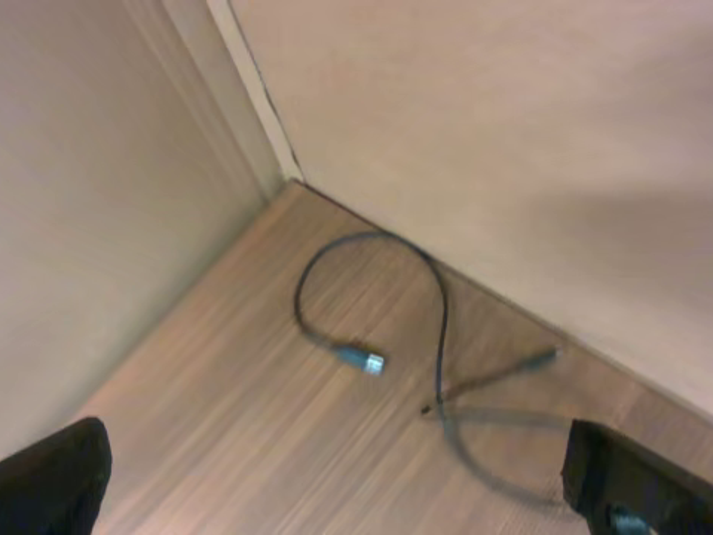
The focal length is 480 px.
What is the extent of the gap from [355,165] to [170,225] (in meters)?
0.187

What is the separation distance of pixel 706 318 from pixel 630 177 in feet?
0.364

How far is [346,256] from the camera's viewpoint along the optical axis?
483mm

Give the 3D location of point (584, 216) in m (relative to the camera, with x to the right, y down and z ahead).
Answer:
(0.137, -0.031, 0.292)

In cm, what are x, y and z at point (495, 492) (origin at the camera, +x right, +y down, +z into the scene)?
(10.5, 17.0, 36.5)

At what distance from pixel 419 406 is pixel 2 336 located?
345 millimetres

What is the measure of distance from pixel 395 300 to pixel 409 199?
0.096 m

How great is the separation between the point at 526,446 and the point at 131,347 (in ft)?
1.240

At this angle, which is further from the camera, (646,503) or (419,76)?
(419,76)

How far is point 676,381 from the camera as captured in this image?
1.185ft

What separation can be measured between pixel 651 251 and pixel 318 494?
0.296m

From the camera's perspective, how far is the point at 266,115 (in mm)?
469

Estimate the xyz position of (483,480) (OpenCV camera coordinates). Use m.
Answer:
(0.097, 0.163, 0.370)

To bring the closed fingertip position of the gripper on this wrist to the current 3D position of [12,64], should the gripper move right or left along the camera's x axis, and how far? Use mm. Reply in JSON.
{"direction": "left", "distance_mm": 212}

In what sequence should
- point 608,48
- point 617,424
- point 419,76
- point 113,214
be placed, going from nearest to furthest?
point 608,48, point 419,76, point 617,424, point 113,214

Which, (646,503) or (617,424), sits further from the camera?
(617,424)

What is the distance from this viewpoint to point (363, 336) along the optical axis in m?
0.441

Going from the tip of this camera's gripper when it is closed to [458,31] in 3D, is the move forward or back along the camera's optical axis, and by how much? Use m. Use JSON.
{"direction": "forward", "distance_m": 0.154}

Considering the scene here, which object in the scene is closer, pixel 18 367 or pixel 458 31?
pixel 458 31

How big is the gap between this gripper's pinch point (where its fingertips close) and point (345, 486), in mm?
321

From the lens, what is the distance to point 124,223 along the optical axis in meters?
0.416

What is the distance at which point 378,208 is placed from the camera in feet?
1.543

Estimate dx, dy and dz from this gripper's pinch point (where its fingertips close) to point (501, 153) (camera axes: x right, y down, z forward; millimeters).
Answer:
(92, -105, 204)

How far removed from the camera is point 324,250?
49.1cm

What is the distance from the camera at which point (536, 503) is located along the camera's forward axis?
0.357 m

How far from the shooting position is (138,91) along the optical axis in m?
0.366

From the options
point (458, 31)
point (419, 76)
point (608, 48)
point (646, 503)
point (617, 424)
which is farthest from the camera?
point (617, 424)
